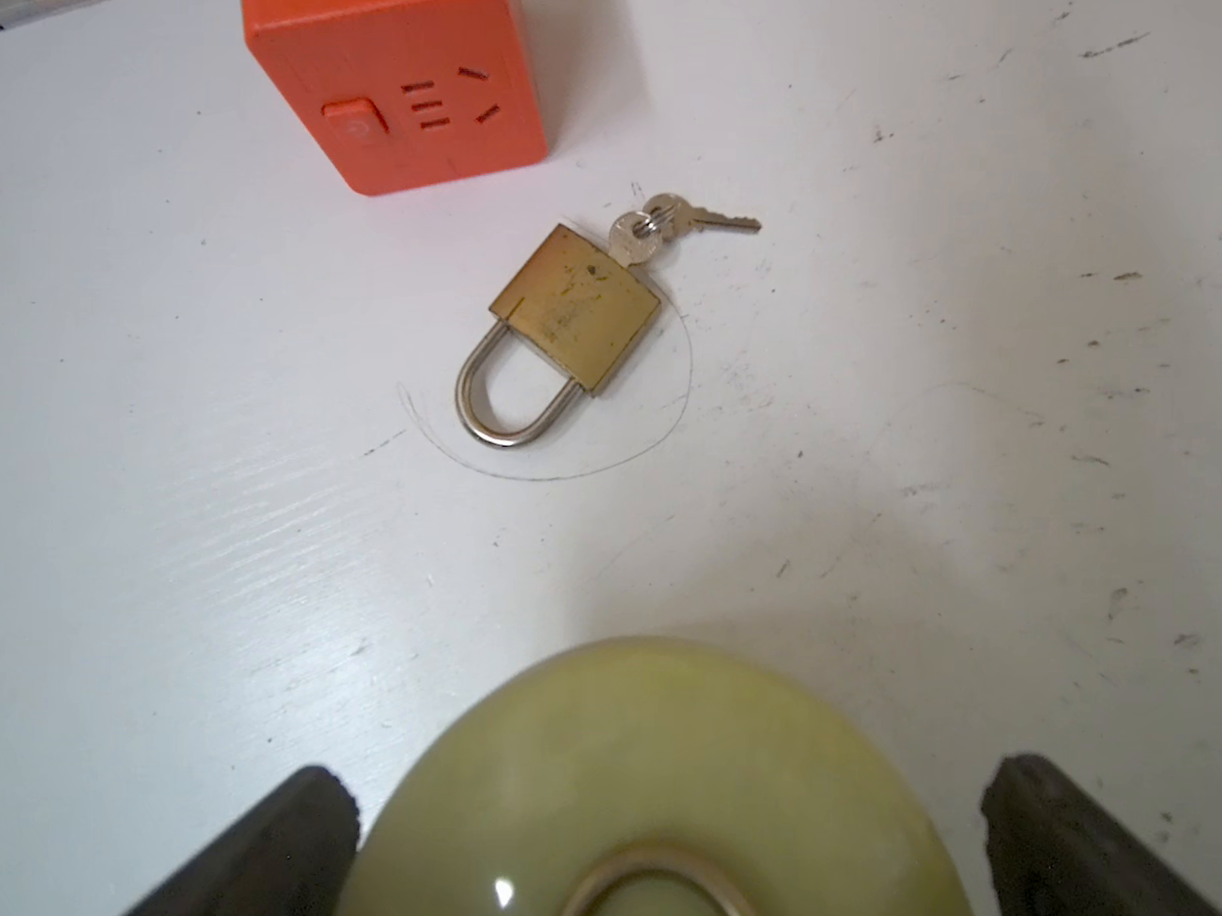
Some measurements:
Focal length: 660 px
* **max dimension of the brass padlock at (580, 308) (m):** 0.057
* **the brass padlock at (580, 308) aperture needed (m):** 0.036
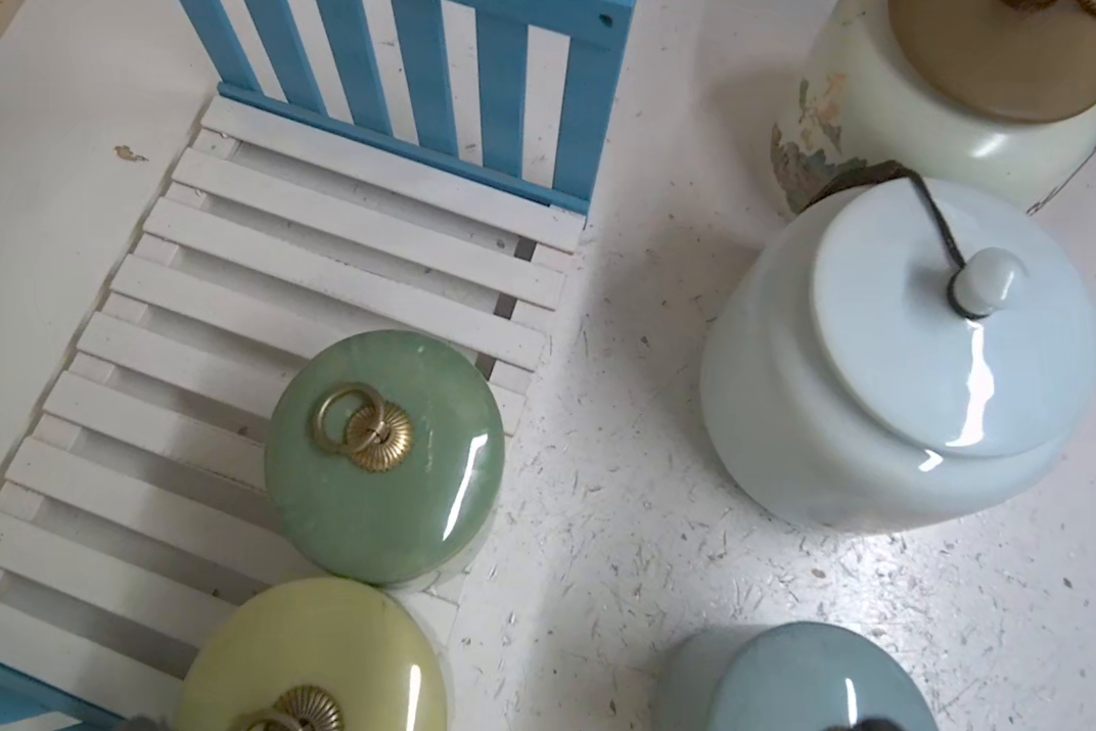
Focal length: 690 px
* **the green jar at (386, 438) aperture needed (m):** 0.075
